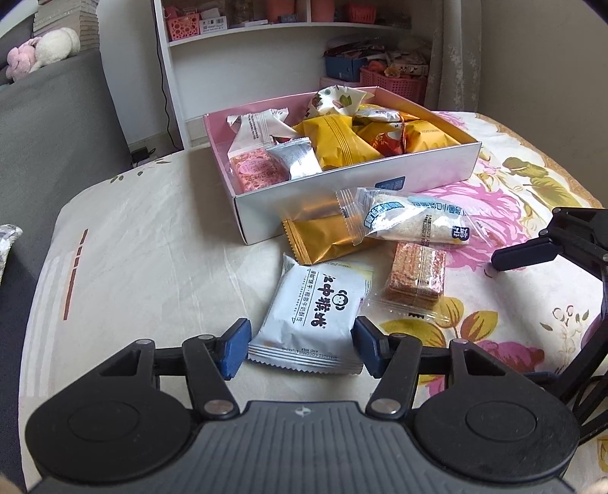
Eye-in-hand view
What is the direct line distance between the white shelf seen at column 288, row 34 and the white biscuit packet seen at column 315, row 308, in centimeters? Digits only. 118.5
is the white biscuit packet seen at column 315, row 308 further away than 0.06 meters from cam yes
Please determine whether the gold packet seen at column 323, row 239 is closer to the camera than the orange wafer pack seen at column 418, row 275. no
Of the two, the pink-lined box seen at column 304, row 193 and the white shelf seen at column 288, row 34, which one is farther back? white shelf
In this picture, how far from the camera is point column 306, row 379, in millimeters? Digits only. 143
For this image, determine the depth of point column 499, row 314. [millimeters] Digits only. 159
